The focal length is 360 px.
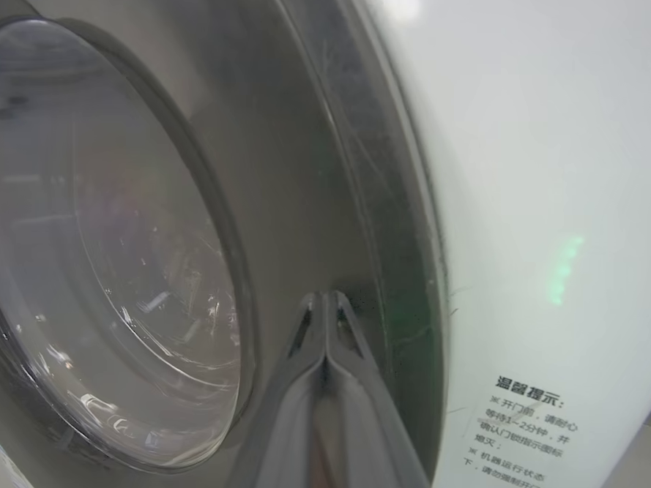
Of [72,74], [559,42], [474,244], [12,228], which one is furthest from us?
[12,228]

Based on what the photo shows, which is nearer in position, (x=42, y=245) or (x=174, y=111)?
(x=174, y=111)

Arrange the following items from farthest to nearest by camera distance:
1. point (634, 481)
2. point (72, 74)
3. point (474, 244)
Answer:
point (634, 481)
point (72, 74)
point (474, 244)

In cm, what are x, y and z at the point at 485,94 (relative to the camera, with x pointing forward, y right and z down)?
(9.9, 4.4, -4.1)

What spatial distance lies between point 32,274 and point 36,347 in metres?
0.066

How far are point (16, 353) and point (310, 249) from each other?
319 millimetres

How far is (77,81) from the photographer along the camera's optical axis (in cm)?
18.1

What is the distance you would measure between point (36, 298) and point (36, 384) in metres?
0.076

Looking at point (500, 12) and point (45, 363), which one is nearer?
point (500, 12)

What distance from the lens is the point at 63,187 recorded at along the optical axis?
0.234 meters

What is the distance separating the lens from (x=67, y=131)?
20.8cm

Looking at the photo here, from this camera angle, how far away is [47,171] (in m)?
0.230

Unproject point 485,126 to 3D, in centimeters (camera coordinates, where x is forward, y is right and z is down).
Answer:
(10.2, 4.5, -3.3)

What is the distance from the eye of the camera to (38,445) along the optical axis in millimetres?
285

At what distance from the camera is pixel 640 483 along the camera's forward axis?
662mm

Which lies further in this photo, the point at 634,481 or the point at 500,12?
the point at 634,481

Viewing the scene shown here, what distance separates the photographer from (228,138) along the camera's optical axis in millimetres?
116

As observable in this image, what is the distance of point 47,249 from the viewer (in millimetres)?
259

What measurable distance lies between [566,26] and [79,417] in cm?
37.9

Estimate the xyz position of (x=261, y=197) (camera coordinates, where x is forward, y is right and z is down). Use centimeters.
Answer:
(12.0, -2.2, -1.6)

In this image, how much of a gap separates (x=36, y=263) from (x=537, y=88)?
0.333 m

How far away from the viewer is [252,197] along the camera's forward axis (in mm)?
122
